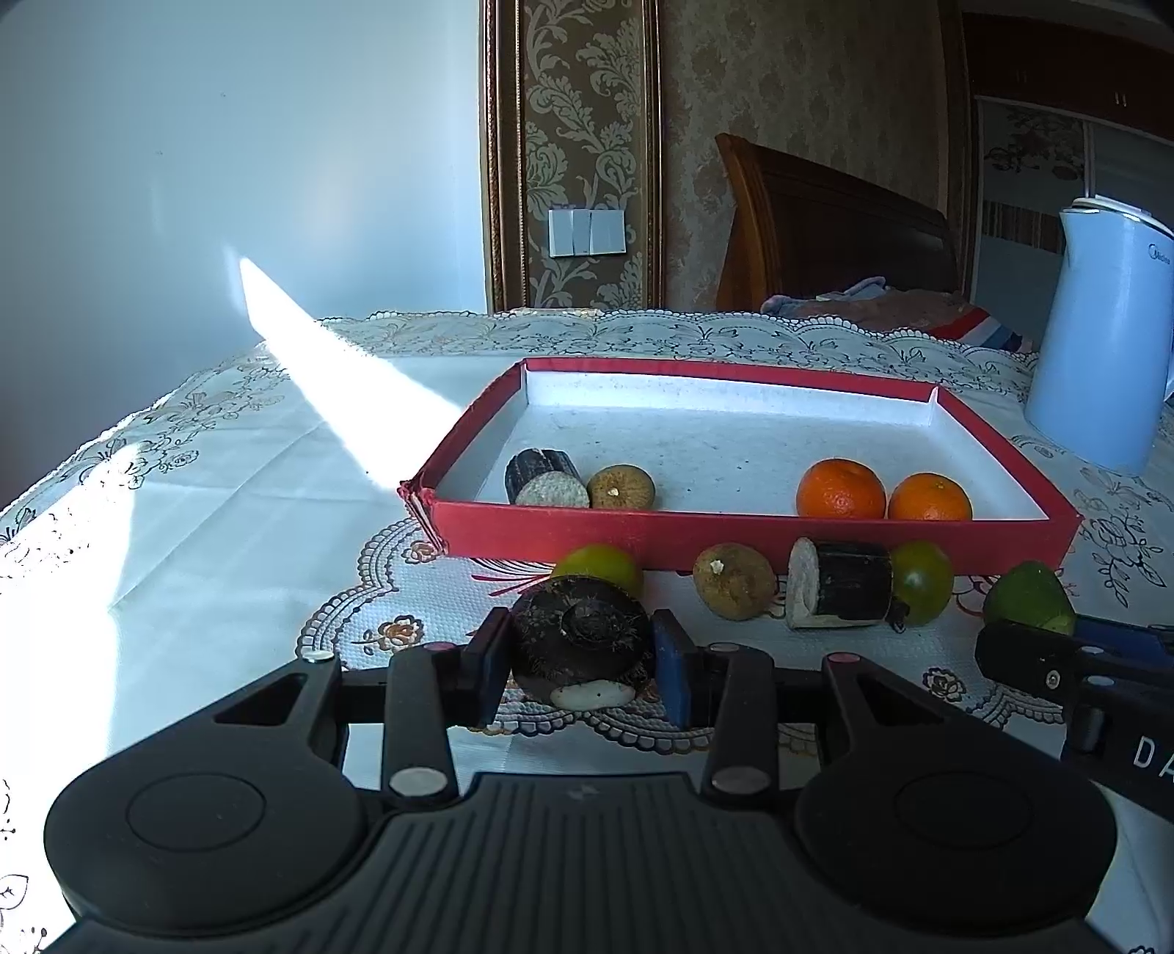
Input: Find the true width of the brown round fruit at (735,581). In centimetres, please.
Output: 2.8 centimetres
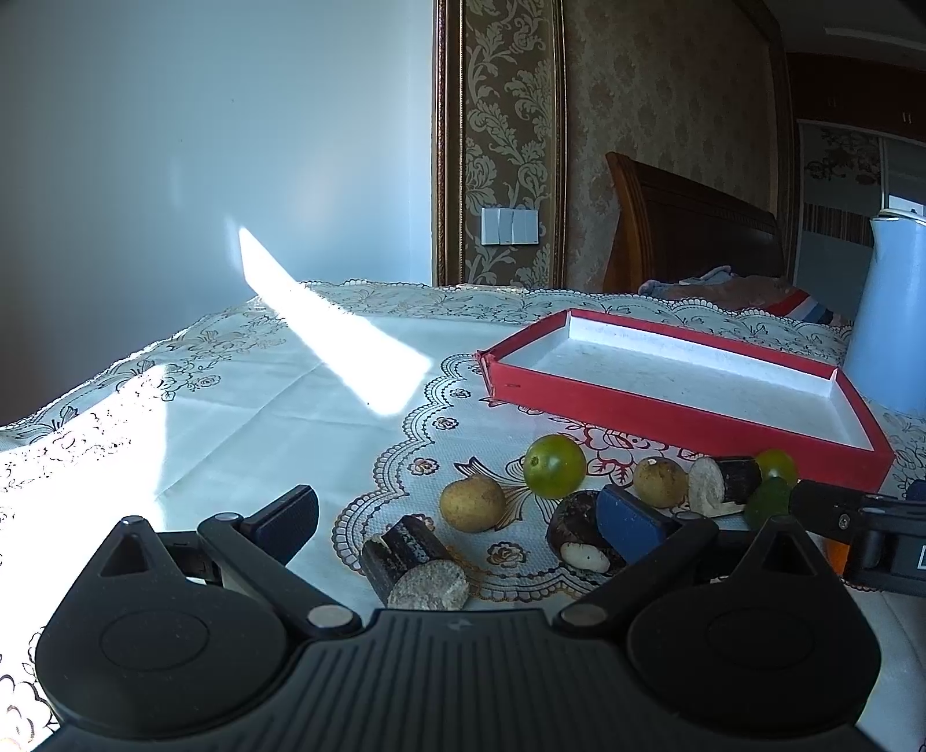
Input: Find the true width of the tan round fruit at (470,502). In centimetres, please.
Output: 3.0 centimetres
